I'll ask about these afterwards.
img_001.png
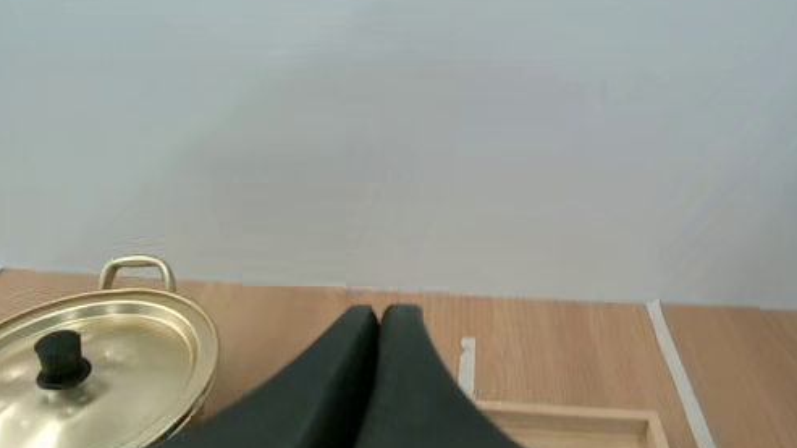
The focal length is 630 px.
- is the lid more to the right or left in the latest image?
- left
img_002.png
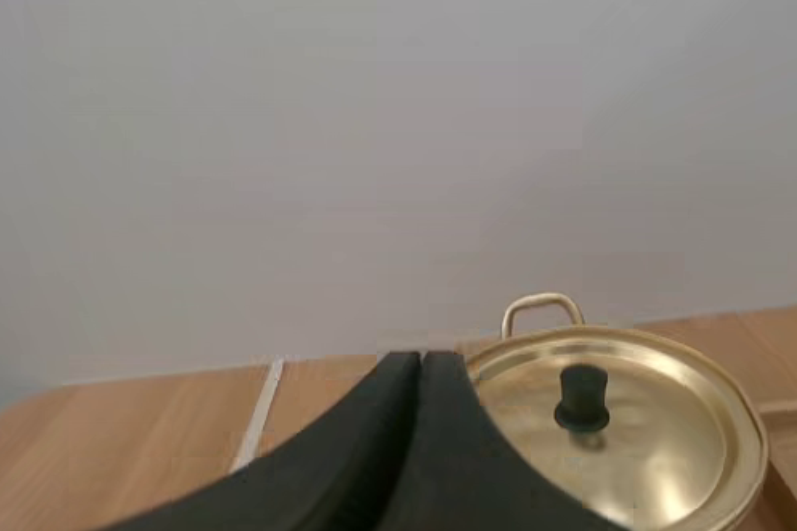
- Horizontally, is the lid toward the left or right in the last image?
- right
